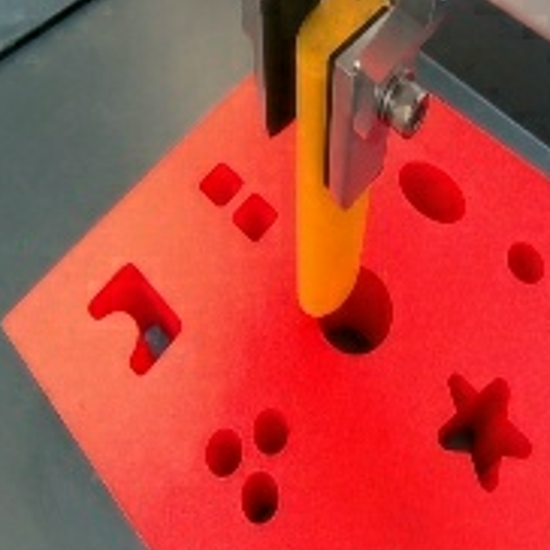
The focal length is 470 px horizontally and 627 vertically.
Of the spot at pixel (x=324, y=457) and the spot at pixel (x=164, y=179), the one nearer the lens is the spot at pixel (x=324, y=457).
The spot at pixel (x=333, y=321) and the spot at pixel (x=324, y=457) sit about 7.1 cm from each other.
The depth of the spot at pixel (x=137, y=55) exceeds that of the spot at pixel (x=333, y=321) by 11.5 cm.
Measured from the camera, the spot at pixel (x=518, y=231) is 23.2 cm away.
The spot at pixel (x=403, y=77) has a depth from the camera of 10.8 cm.
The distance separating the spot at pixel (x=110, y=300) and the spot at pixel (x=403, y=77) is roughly 17.4 cm.
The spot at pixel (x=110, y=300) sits 23.5 cm from the camera.
